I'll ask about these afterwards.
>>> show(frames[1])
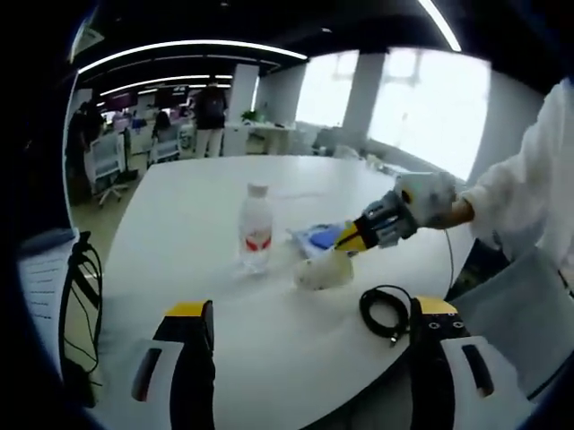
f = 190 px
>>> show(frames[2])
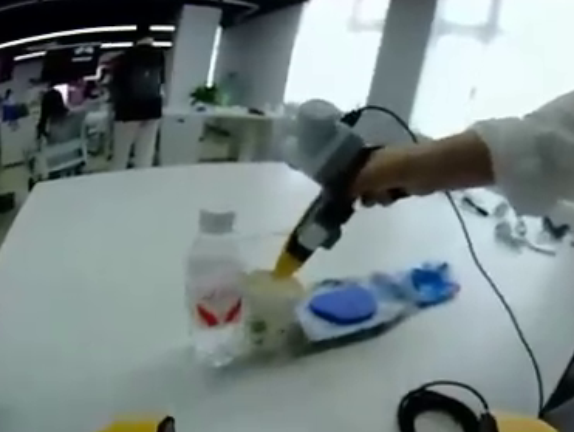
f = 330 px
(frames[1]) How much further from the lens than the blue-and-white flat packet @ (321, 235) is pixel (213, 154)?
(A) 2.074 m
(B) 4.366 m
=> A
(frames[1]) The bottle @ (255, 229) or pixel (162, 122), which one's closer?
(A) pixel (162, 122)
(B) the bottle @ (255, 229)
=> B
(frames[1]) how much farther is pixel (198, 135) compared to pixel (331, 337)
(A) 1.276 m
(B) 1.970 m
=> B
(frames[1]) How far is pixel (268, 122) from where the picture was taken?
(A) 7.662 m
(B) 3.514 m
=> B
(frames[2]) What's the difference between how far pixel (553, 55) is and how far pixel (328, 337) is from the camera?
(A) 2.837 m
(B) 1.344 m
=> B
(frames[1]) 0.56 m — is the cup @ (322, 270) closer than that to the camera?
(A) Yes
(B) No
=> A
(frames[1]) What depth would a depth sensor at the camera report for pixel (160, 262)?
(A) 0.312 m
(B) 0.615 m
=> A
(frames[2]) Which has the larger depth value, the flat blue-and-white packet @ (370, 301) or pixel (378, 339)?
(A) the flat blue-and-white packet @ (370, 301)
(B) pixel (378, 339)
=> A
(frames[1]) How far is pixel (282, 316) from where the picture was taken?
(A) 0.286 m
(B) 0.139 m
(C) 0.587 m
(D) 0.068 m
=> A
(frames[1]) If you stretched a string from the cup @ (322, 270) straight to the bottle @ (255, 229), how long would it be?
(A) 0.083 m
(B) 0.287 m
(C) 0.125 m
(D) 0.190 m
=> C
